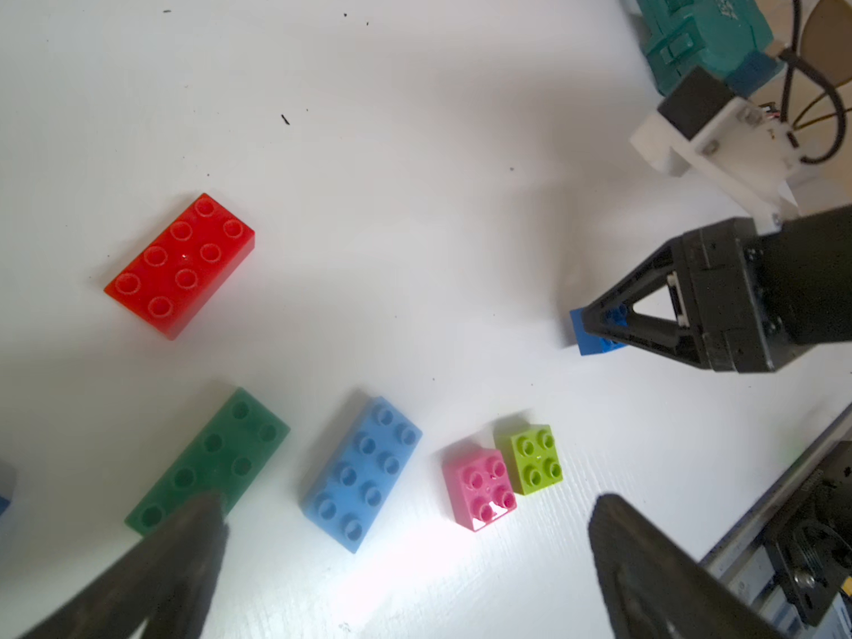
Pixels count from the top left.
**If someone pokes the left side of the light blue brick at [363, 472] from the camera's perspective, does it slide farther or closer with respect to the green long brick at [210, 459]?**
Farther

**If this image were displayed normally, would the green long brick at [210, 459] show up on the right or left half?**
Left

